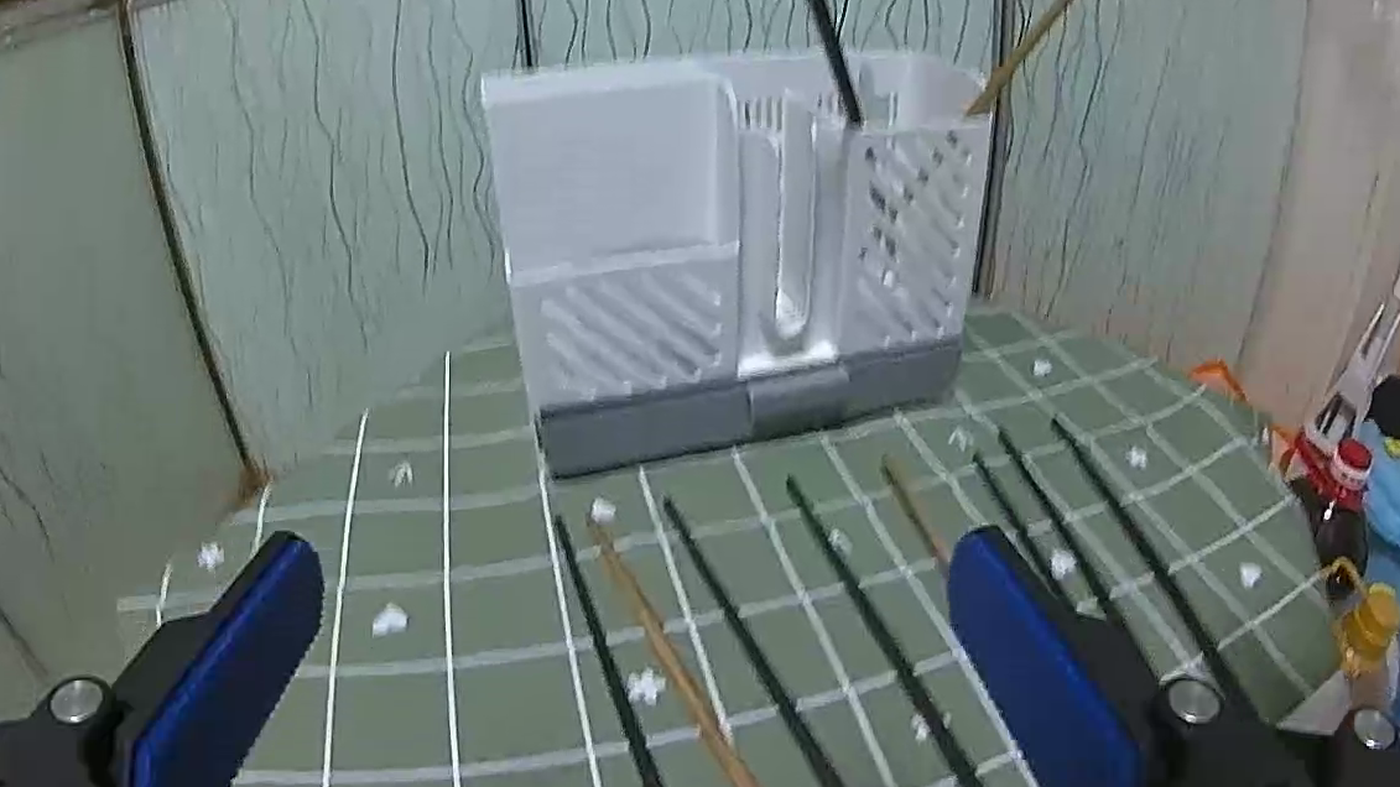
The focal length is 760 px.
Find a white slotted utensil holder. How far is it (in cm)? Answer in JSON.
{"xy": [738, 232], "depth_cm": 33.6}
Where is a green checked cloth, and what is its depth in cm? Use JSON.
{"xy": [484, 702], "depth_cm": 25.8}
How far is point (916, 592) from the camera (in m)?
0.291
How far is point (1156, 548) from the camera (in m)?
0.291
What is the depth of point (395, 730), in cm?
24.5
